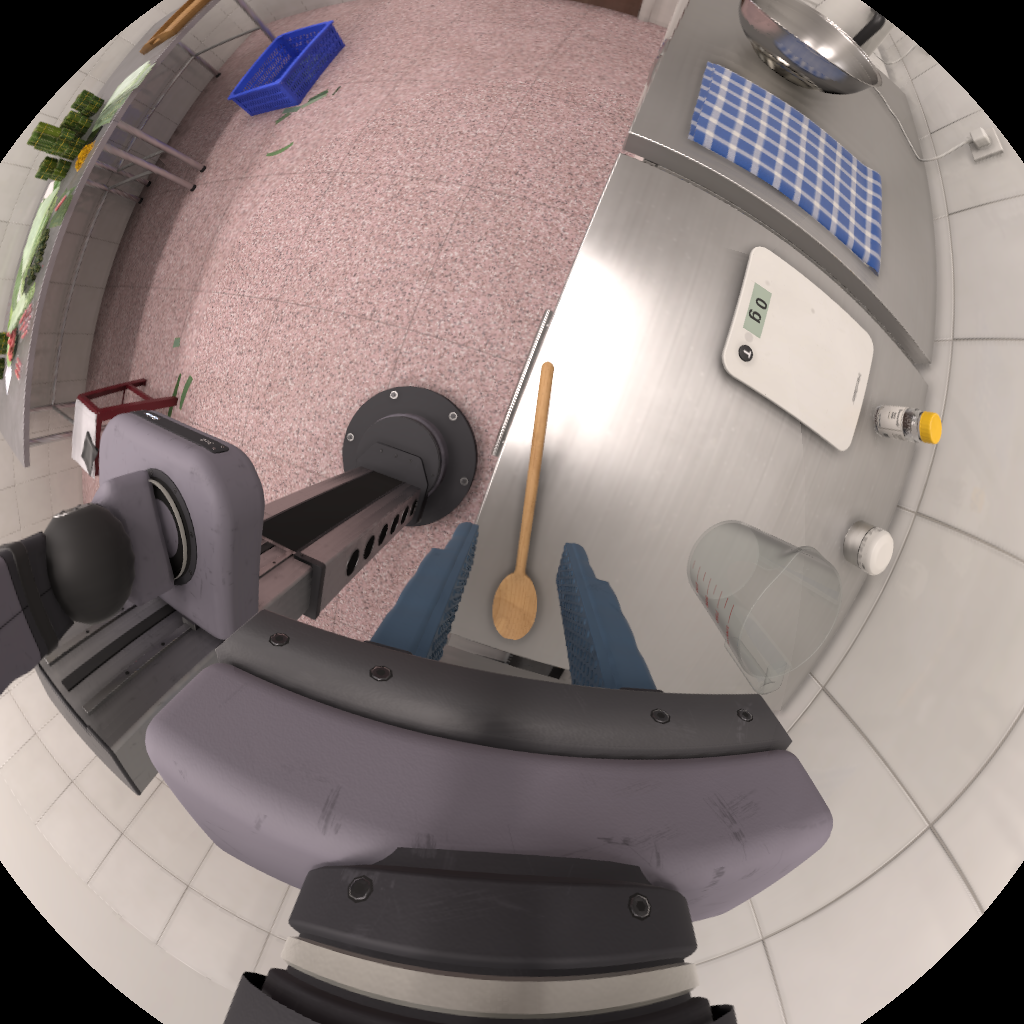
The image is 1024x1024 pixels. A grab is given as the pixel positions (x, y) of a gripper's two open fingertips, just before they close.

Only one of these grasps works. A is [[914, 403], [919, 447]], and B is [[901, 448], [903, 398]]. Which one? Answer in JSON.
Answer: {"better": "A", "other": "misses"}

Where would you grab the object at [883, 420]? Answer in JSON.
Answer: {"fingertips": [[915, 449], [917, 401]]}

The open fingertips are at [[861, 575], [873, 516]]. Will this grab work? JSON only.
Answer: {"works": true}

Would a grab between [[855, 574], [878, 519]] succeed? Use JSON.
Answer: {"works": true}

